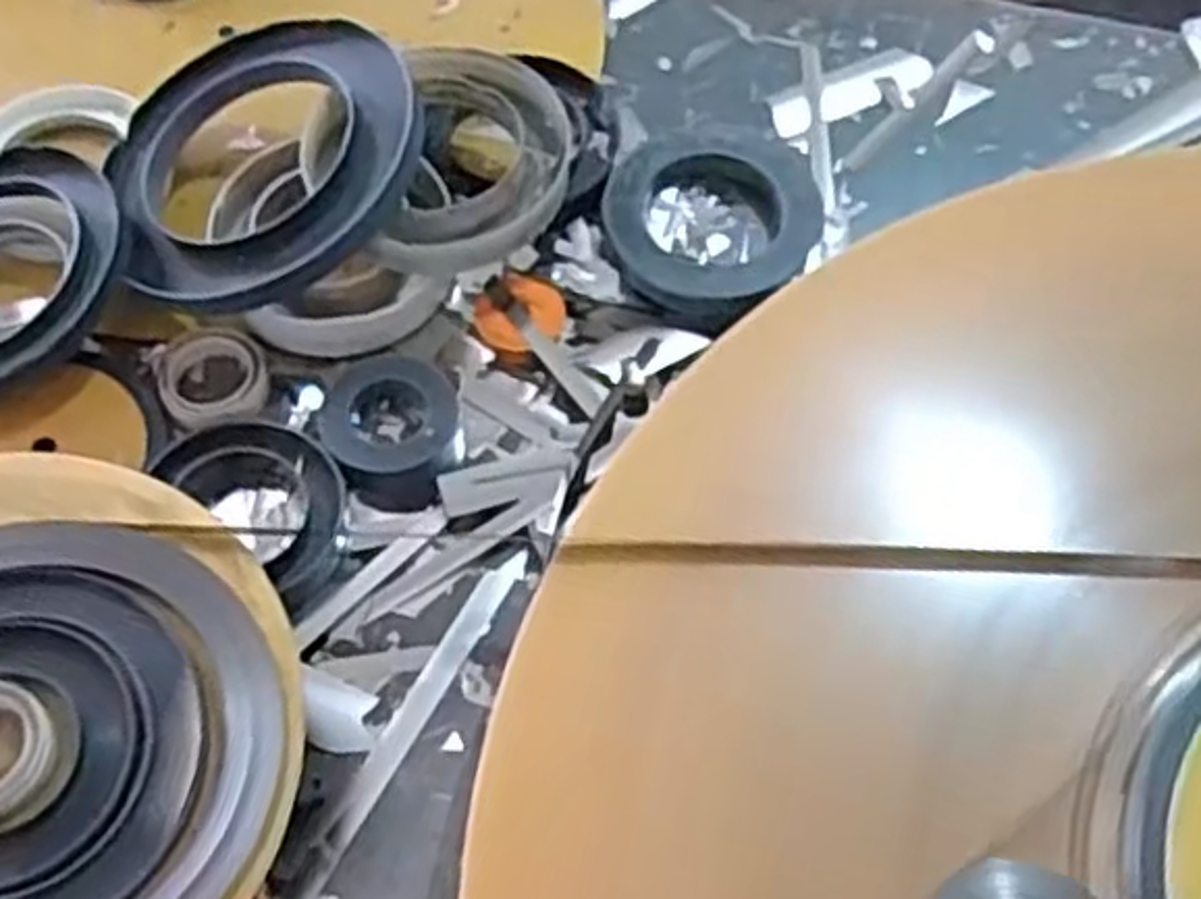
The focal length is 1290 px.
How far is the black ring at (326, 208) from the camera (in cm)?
71.2
